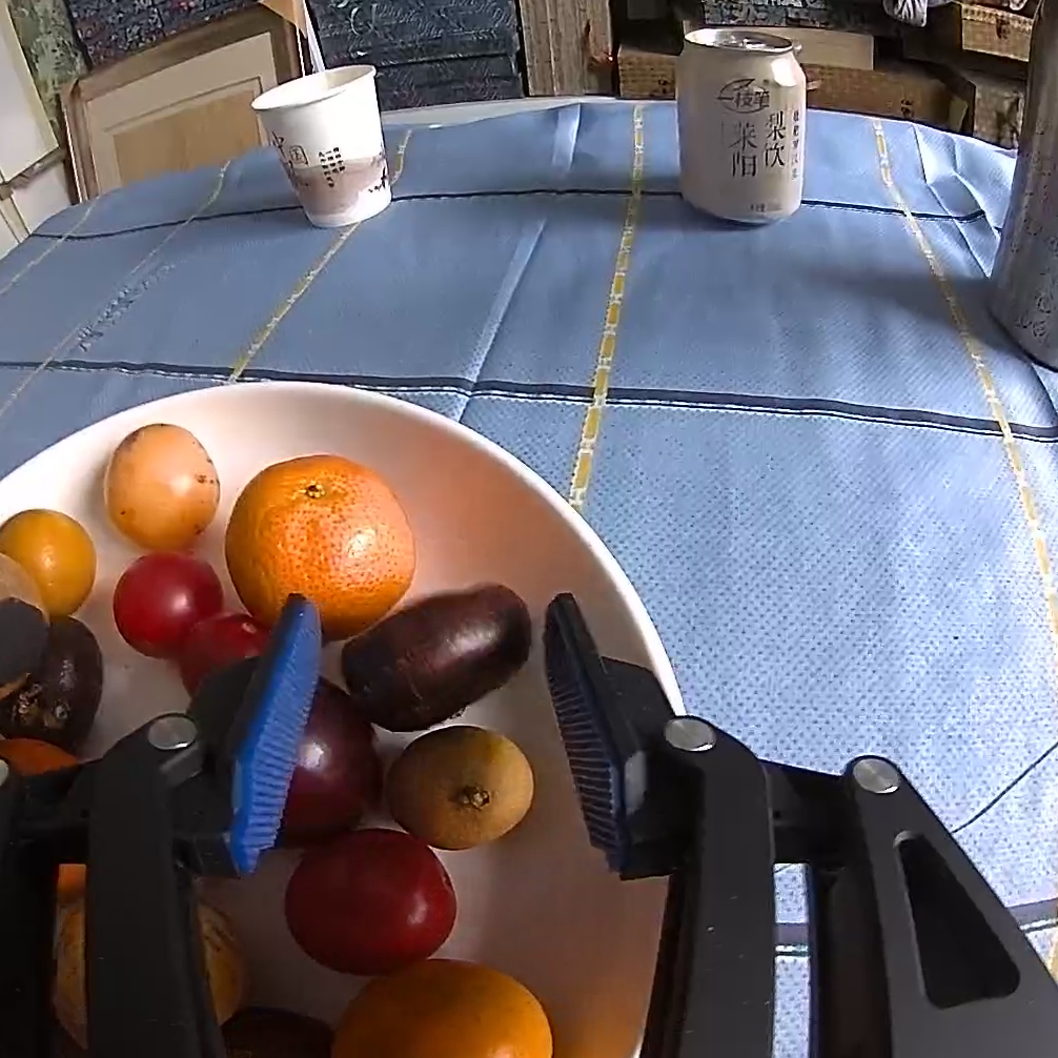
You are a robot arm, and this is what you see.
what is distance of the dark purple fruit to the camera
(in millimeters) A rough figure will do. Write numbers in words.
one hundred twelve millimetres

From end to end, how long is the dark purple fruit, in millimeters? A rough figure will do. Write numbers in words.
thirty-nine millimetres

